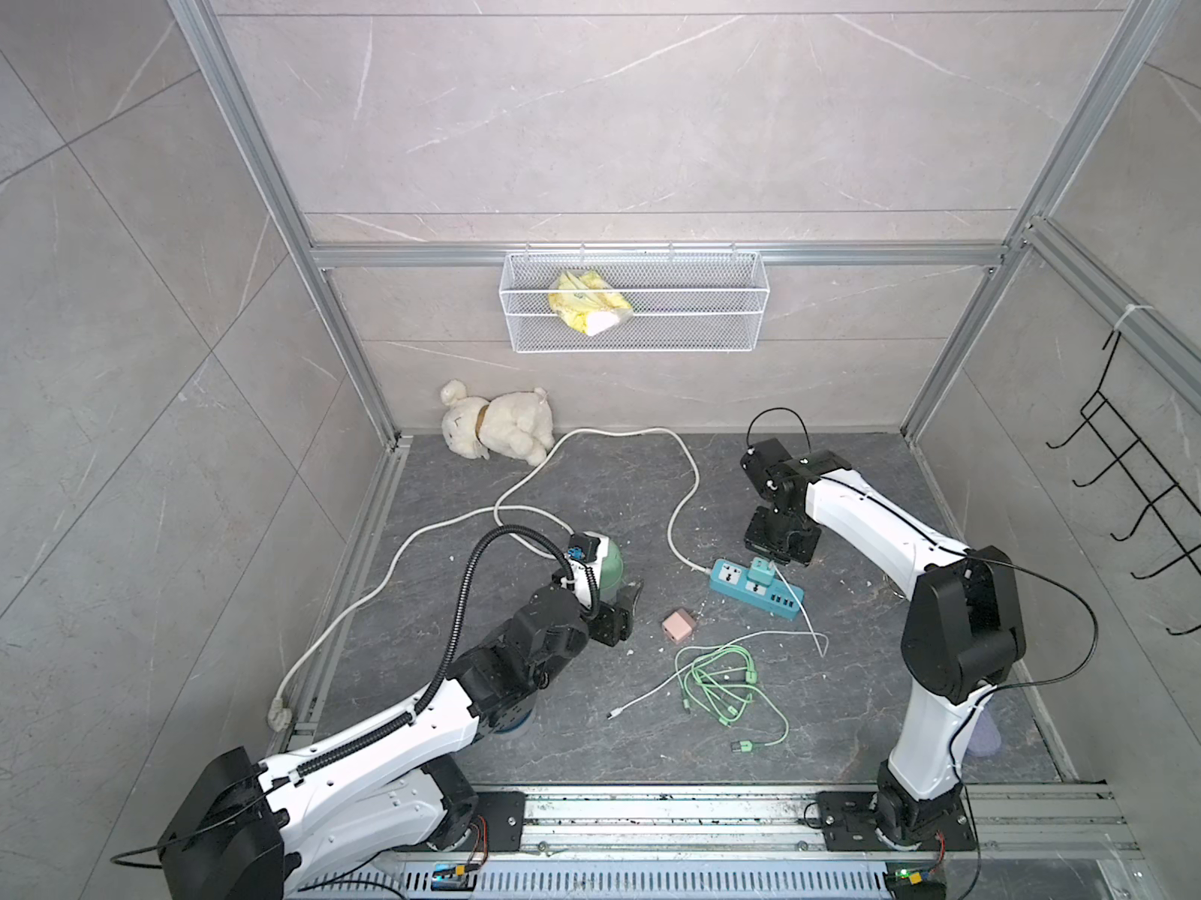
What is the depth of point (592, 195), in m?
0.876
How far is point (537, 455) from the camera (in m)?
1.154
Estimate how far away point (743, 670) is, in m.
0.882
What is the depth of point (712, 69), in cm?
74.6
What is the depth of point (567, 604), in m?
0.594
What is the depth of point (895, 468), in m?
1.174
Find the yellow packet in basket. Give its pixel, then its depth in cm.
(585, 301), 86.6 cm
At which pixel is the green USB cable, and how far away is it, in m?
(716, 682), 0.822 m
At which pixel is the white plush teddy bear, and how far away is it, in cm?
(511, 424), 112.3 cm
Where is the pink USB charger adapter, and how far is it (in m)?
(677, 625), 0.920 m
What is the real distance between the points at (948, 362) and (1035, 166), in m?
0.357
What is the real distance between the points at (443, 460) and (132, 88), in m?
0.718
